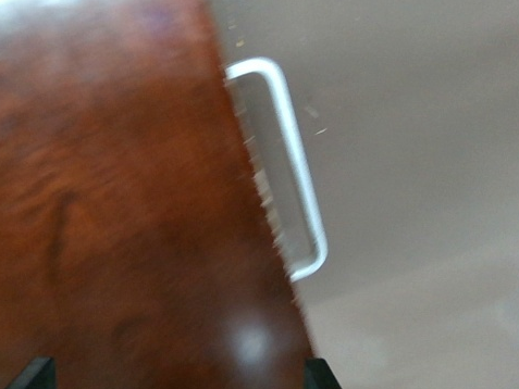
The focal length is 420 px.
So is the handle seen at (264, 67) left of the fingers, or right of them? Tell me briefly.
=> Right, I think.
In the wrist-mounted camera's picture, how far above or below the tool's aim does the handle seen at (264, 67) appear? No need to be exact. Answer in a sentence.
=> Nudge it 178 mm up.
tcp to the handle seen at (264, 67) along the approach axis, how far
No need to be exact. Tell me briefly.
=> 265 mm forward.
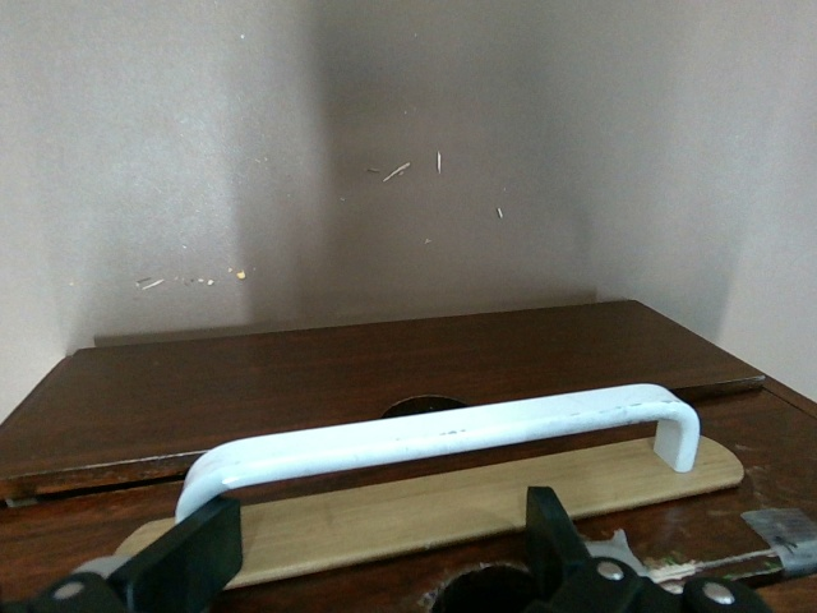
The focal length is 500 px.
So is the white handle seen at (257, 460) left of the fingers, or right of them? Tell me briefly.
=> Left, I think.
In the wrist-mounted camera's picture, how far above or below the tool's aim does the white handle seen at (257, 460) appear? No need to be exact. Answer in a sentence.
=> Nudge it 24 mm up.
